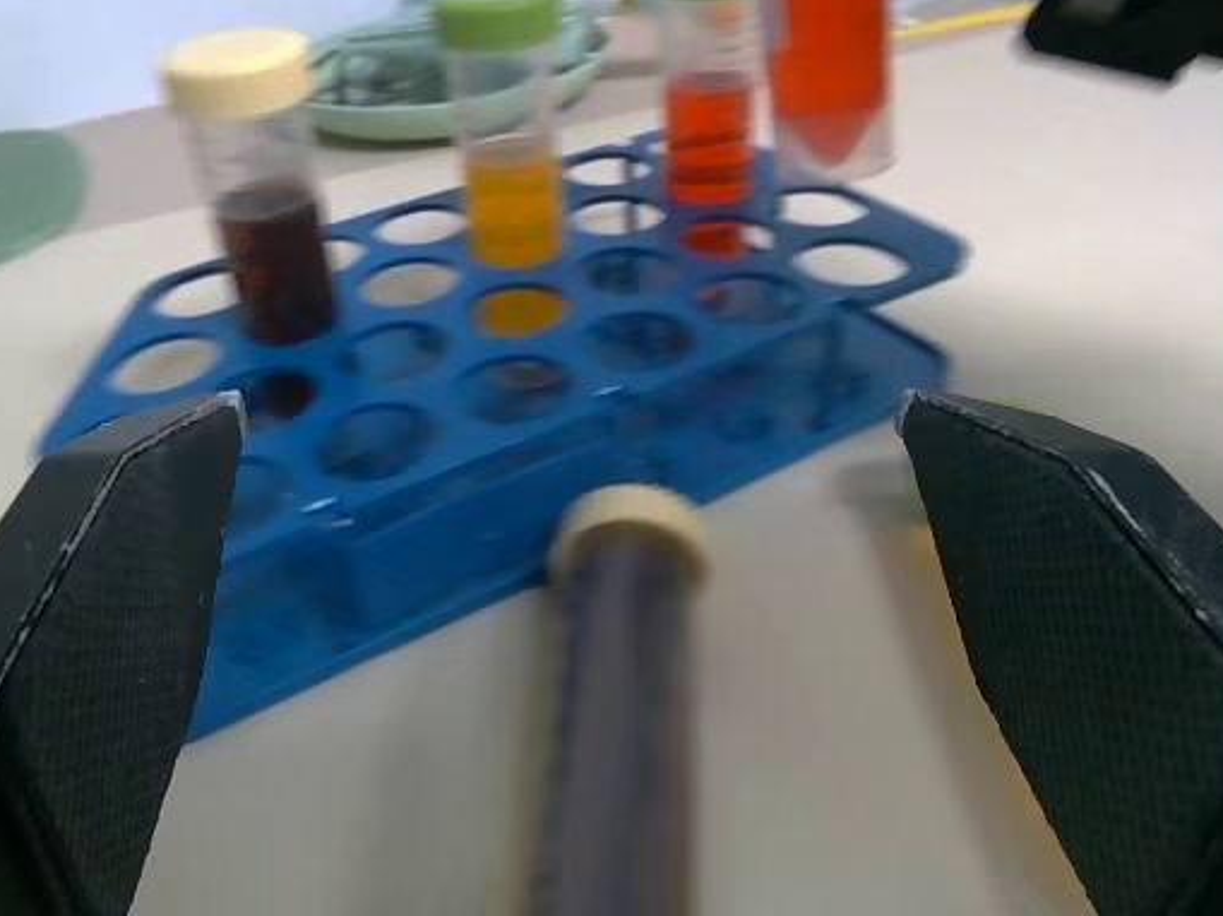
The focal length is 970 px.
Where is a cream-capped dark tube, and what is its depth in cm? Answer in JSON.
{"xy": [633, 556], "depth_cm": 20.2}
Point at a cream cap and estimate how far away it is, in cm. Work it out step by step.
Location: (236, 73)
Edge pixels: (162, 73), (311, 73)
Size in the image = 311 - 162 = 149 px
Real size ≈ 3.3 cm
Depth = focal length × real size / size in the image = 970 × 3.3 / 149 = 21.5 cm
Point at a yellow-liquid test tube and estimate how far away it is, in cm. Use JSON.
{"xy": [498, 25], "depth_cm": 23.8}
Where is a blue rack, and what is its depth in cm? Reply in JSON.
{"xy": [419, 448], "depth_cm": 21.4}
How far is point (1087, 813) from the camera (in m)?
0.072
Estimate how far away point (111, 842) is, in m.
0.068
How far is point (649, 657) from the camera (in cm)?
18.1
